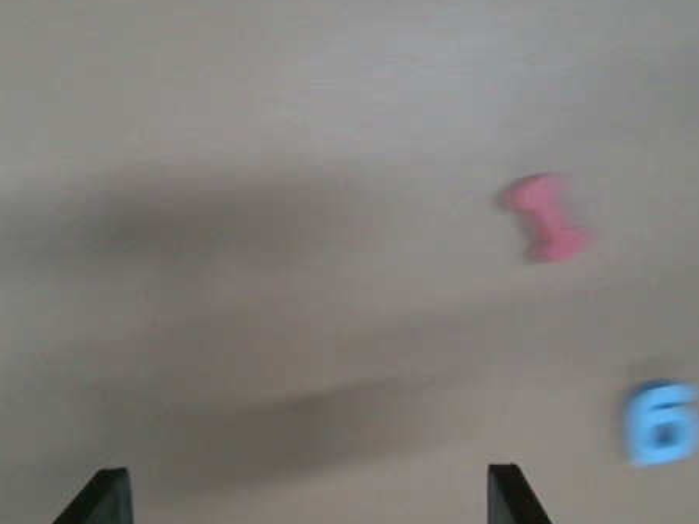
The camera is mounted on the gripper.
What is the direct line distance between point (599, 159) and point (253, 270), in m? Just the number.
0.136
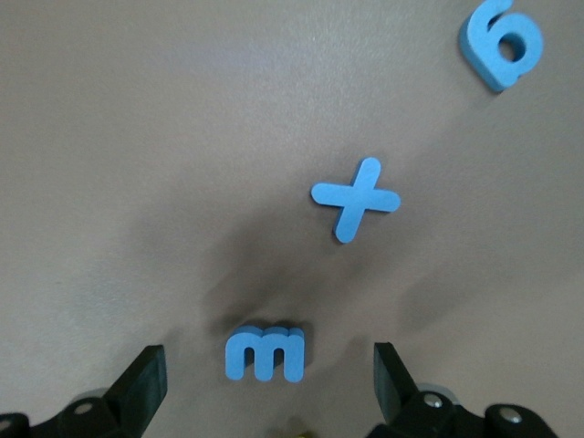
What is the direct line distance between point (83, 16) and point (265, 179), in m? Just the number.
0.104
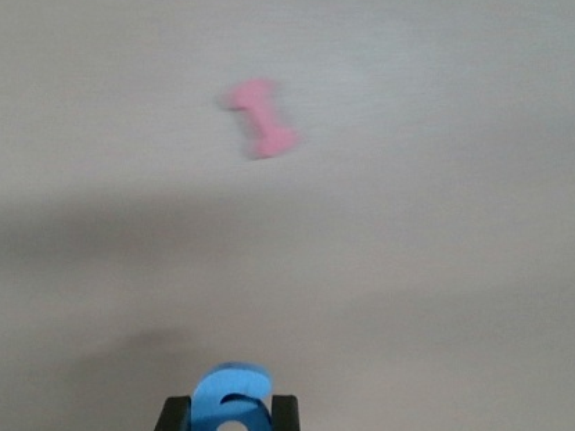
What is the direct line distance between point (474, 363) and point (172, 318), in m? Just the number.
0.140
